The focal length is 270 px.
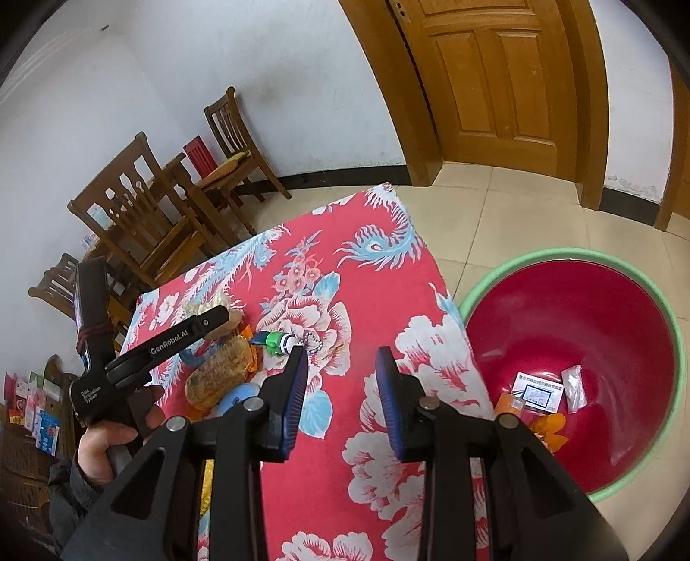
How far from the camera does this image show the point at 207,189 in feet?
4.707

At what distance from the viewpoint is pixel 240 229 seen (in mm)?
1701

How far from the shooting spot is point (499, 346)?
0.985ft

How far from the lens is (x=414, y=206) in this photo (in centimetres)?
121.3

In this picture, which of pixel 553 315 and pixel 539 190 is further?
pixel 539 190

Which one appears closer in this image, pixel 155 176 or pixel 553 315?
pixel 553 315

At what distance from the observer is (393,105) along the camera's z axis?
986 millimetres

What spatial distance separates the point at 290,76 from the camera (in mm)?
1070

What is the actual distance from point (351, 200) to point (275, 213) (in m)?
1.531

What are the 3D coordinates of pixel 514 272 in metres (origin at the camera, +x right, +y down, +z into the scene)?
(0.172, -0.014, 0.227)

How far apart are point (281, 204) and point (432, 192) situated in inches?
42.22

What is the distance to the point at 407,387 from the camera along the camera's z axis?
89 millimetres

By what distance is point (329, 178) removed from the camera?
1.623 meters

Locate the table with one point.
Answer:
(388,453)

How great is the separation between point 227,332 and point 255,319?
35 mm

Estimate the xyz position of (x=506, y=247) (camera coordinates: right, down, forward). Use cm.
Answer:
(61.7, -14.7, 85.7)

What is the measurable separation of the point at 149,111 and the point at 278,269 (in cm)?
267.0

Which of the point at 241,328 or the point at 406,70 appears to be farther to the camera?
the point at 406,70
